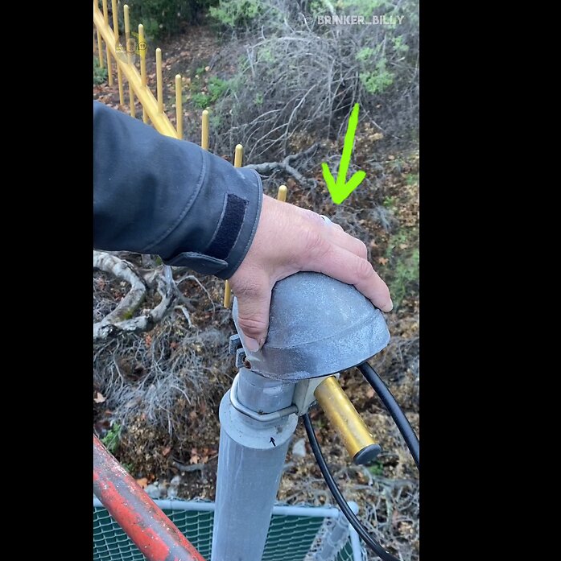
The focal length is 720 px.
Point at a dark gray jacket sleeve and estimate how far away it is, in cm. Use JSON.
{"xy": [168, 196], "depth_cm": 59.0}
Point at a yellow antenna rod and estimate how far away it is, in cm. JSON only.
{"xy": [227, 286], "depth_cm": 78.3}
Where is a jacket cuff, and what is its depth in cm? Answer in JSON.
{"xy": [229, 230], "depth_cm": 60.8}
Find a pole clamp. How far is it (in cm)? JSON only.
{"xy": [296, 407], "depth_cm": 70.9}
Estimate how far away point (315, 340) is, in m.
0.61
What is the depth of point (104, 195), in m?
0.58
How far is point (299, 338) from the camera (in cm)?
61.6
